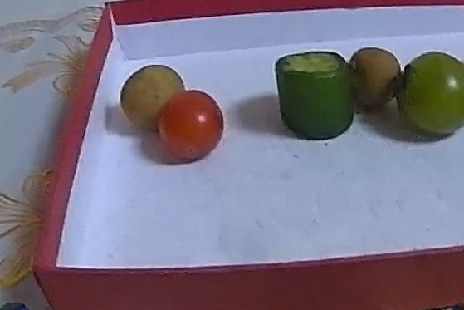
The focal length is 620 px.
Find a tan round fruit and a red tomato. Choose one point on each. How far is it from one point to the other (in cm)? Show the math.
Tan round fruit: pixel (154, 84), depth: about 25.6 cm
Red tomato: pixel (191, 122), depth: about 24.2 cm
Gap in the image plane: about 2.4 cm
Depth gap = 25.6 - 24.2 = 1.4 cm
Distance = sqrt(gap in the image plane^2 + depth gap^2) = sqrt(2.4^2 + 1.4^2) = 2.8 cm
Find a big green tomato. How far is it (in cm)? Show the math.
Location: (440, 95)
Opposite edges: (430, 134), (447, 54)
Apparent span = sqrt((447 - 430)^2 + (134 - 54)^2) = 82 px
Physical span: about 3.4 cm
Depth = focal length * physical span / apparent span = 620 * 3.4 / 82 = 25.7 cm
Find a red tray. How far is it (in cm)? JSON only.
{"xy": [279, 230], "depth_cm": 21.8}
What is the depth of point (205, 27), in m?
0.317
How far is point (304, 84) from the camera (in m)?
0.242
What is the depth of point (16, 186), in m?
0.245
